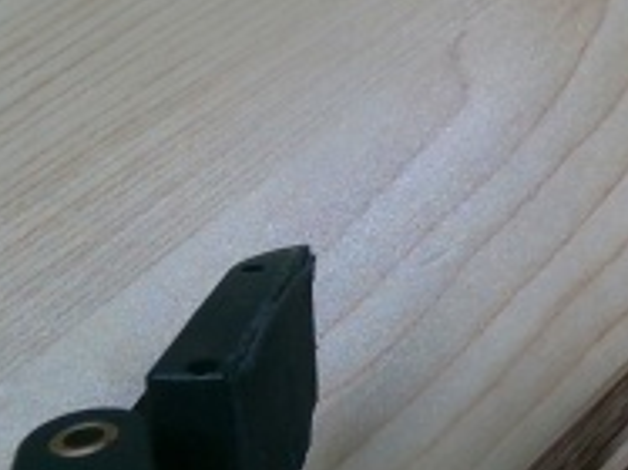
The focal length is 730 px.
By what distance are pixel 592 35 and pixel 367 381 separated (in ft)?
0.299

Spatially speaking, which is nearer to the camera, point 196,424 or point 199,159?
point 196,424

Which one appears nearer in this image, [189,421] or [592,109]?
[189,421]

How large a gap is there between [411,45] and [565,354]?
0.073 m

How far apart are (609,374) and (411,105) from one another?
0.065m

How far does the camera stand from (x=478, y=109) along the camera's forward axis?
146 mm

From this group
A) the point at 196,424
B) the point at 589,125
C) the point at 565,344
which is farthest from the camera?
the point at 589,125

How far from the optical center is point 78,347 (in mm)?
128

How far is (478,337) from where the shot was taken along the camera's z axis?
12.3 centimetres

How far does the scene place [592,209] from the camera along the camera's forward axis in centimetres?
13.3

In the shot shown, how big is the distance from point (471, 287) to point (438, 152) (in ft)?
0.095

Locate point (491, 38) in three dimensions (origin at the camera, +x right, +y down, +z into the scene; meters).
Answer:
(0.038, -0.042, 0.154)

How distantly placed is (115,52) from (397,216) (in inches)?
2.68

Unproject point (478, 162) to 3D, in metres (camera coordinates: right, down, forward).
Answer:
(0.032, -0.014, 0.140)

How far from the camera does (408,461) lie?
0.115 metres

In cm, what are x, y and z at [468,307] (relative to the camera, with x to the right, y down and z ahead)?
(2.7, 1.3, 12.6)

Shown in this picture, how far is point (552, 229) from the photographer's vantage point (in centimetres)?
13.2

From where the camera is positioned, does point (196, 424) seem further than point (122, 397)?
No

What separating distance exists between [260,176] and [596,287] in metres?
0.066

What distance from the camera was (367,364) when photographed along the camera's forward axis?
0.123 meters

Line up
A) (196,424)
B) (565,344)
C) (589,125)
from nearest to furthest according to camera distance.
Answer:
(196,424), (565,344), (589,125)

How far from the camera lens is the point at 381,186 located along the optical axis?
13.9 centimetres

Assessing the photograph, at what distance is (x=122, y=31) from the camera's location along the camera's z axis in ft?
0.524
